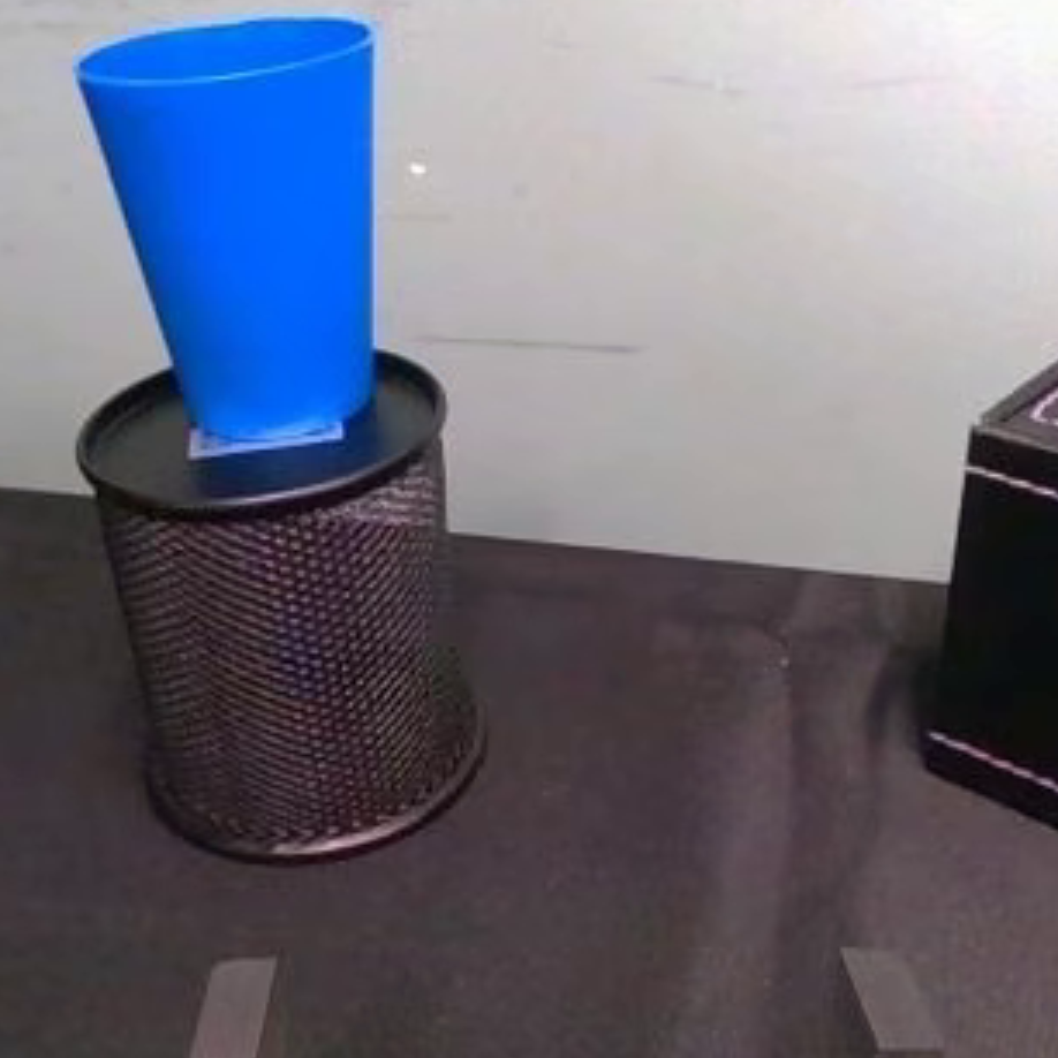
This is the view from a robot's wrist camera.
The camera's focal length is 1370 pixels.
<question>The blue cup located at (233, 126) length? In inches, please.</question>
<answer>3.7 in or so.</answer>
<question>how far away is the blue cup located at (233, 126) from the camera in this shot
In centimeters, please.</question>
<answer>26.3 cm from the camera.</answer>
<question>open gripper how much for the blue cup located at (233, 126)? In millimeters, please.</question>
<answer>Looks like 51 mm.</answer>
